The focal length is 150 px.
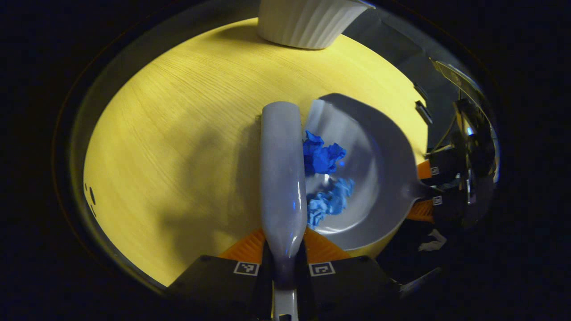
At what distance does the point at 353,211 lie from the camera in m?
0.171

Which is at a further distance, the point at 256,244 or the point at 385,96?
the point at 385,96

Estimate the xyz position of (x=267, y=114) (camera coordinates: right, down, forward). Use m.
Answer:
(-0.017, -0.053, 0.129)

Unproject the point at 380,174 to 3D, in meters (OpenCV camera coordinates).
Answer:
(0.148, 0.018, 0.185)

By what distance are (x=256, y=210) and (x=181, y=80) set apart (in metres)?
0.251

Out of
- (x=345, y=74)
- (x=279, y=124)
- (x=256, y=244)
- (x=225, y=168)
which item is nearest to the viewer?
(x=256, y=244)

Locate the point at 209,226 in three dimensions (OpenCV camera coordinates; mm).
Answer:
(-89, 84, 136)

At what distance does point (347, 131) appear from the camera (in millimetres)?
179

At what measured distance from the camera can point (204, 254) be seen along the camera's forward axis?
128mm

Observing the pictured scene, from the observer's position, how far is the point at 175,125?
14.1 cm

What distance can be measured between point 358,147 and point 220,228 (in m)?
0.216

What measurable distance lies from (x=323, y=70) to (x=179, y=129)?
24.4 centimetres

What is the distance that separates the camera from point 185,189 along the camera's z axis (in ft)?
0.443

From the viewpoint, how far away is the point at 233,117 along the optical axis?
0.516ft

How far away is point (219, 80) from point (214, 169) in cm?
14.5

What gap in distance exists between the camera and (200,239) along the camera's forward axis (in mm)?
131

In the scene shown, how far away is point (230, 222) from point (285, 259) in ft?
0.274

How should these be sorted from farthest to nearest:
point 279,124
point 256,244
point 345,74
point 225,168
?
point 345,74
point 225,168
point 279,124
point 256,244

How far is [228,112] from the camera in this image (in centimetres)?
15.7

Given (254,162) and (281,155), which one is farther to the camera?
(254,162)

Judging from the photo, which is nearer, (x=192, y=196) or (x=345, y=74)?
(x=192, y=196)

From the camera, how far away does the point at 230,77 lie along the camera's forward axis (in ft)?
0.530

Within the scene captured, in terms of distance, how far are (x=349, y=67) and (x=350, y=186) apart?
251 millimetres
